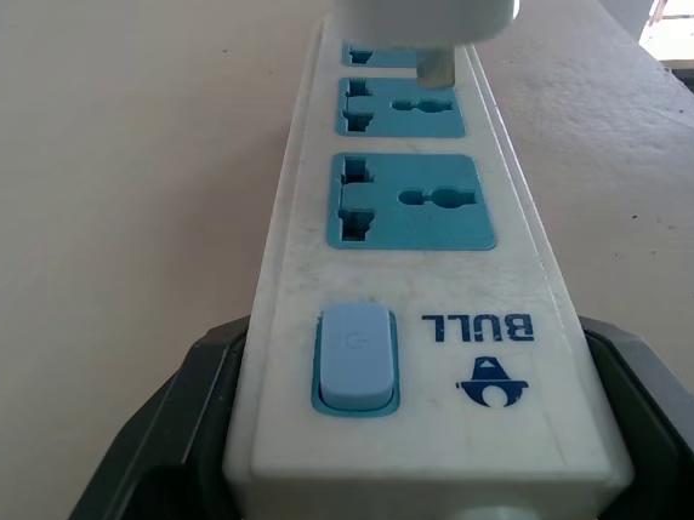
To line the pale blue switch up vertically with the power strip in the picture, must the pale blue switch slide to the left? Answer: no
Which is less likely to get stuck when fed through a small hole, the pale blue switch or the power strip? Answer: the pale blue switch
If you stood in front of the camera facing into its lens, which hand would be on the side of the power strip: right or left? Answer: left
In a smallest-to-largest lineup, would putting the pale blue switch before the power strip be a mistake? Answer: no
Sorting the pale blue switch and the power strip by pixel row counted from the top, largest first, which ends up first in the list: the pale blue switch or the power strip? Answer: the power strip
